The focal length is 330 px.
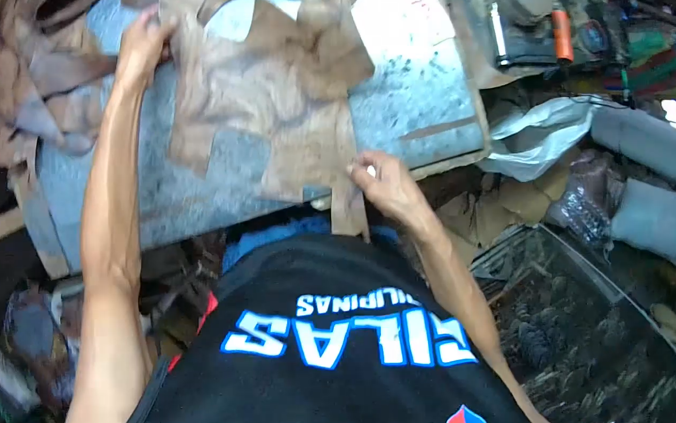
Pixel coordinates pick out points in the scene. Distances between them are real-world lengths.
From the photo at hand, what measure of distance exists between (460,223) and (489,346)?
4.042 ft

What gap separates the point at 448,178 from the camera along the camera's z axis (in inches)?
57.41

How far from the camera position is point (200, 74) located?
42.0 centimetres

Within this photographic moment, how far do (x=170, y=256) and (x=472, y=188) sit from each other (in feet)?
4.570

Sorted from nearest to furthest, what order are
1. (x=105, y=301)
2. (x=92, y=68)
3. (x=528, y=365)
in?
1. (x=105, y=301)
2. (x=92, y=68)
3. (x=528, y=365)

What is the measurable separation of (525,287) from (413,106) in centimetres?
151.4

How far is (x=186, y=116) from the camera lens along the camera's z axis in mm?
437

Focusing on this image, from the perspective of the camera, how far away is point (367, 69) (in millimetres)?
399

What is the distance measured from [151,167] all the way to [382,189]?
0.344m

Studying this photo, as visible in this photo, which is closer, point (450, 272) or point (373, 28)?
point (450, 272)

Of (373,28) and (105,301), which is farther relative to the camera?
(373,28)

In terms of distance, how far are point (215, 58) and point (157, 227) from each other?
28.1 centimetres

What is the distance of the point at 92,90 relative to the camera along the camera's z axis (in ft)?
1.309

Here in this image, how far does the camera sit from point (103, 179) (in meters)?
0.291

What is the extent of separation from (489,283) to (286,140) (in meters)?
1.589

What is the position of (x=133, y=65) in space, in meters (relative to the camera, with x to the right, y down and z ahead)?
(-0.236, -0.178, 0.309)

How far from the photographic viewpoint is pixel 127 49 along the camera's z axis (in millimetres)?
305

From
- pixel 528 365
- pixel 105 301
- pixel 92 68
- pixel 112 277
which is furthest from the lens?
pixel 528 365

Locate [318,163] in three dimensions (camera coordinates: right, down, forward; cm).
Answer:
(-2.7, -6.9, 47.3)

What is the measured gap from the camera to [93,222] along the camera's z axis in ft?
0.916

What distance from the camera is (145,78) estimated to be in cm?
33.4

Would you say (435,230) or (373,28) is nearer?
(435,230)

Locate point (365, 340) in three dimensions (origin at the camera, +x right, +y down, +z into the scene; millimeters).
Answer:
(28, 113, 275)
